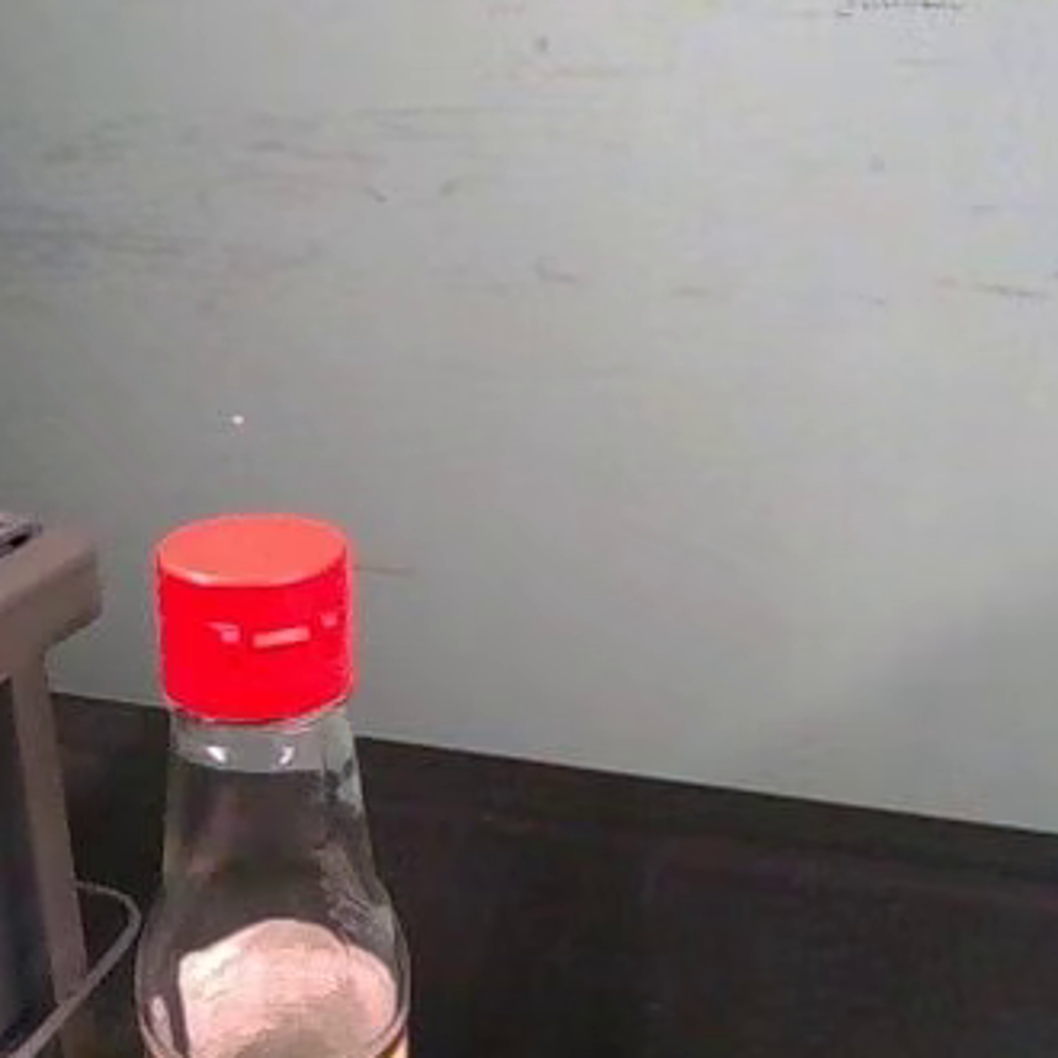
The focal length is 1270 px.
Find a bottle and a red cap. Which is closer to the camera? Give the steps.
Bottle: pixel (267, 953), depth ≈ 20.0 cm
Red cap: pixel (254, 588), depth ≈ 17.3 cm
Comparison: 17.3 < 20.0
Closer to the camera: red cap
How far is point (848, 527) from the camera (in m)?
0.702
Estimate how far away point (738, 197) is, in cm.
64.7
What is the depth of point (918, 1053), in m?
0.342
